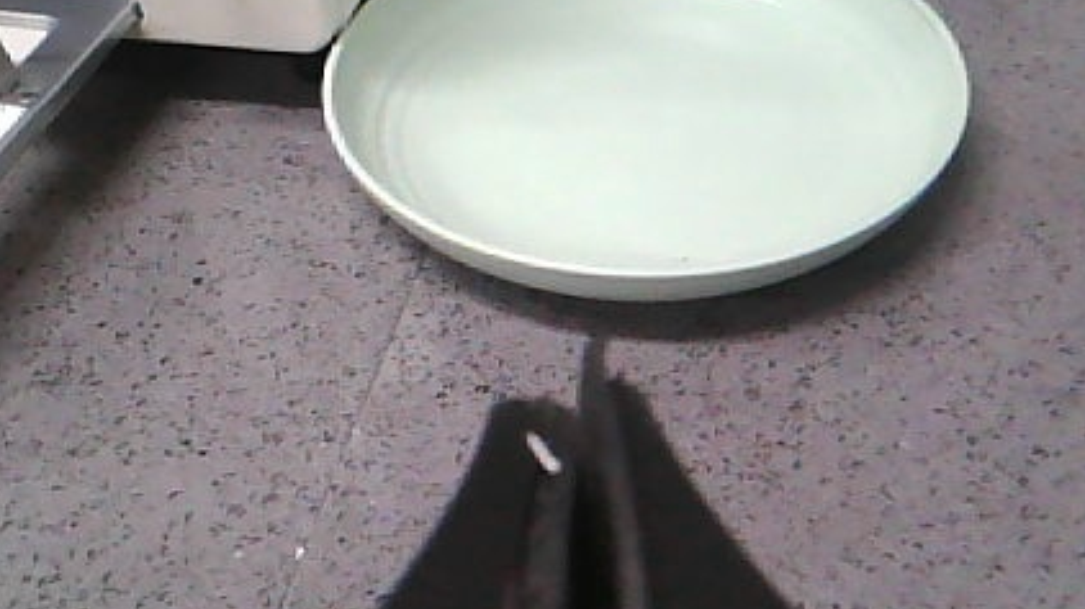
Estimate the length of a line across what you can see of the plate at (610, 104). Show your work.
Real size: about 18.7 cm
Edge pixels: (325, 106), (965, 106)
Apparent size = 965 - 325 = 640 px
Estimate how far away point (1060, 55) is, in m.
0.43
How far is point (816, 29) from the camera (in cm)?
43.4
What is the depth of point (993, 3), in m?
0.46
